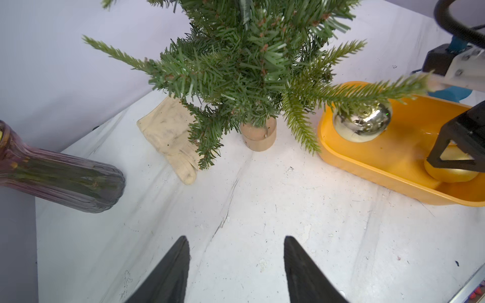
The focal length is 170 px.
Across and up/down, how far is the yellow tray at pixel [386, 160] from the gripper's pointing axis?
Right 283 millimeters / down 77 millimeters.
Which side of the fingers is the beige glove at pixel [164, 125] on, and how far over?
Left 199 millimeters.
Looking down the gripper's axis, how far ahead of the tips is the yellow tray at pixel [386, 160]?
Around 218 millimeters.
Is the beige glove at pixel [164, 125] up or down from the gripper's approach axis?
Down.
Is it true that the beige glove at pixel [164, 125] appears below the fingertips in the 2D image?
No.
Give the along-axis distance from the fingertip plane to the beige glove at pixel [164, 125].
Around 372 millimeters.
